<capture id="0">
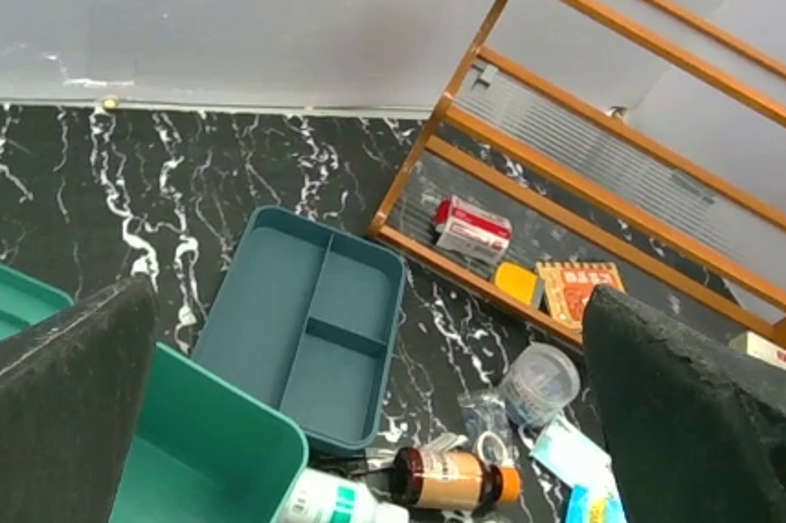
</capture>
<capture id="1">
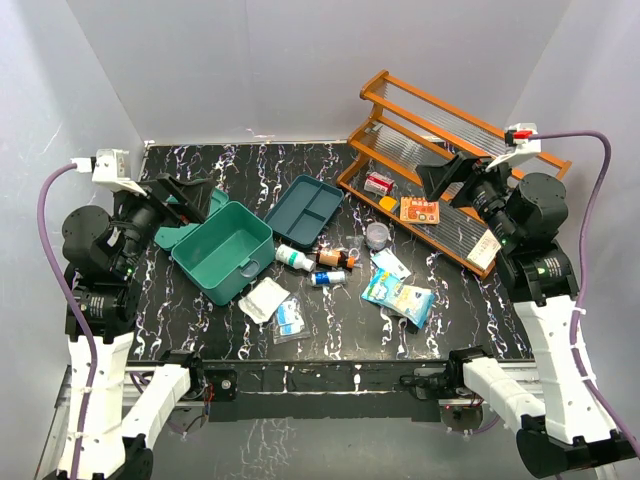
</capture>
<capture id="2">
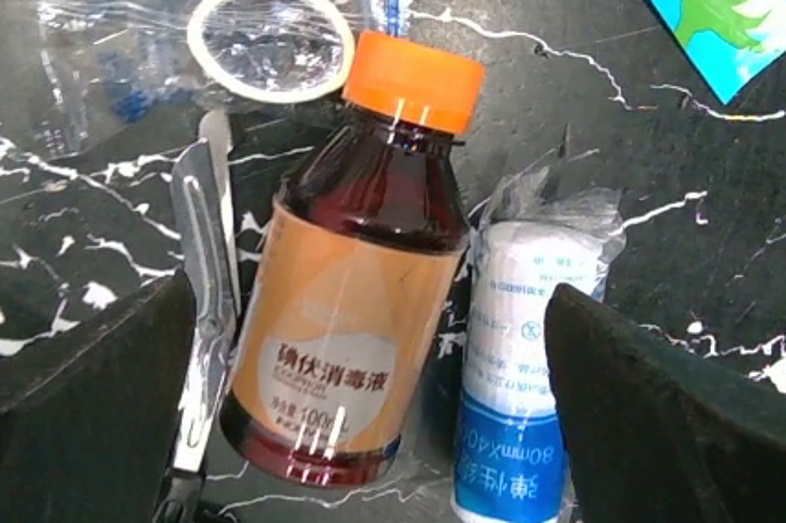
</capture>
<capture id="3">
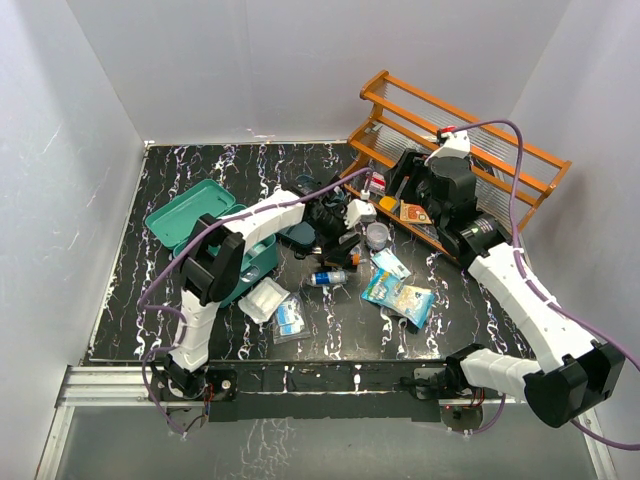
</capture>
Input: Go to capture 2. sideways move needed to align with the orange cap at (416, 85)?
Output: Right by 1.0 cm.
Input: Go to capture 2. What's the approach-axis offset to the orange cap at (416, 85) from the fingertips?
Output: 3.2 cm.
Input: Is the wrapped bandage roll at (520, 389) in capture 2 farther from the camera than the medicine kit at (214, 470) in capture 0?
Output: Nope.
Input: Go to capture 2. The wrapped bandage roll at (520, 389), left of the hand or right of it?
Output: Right.
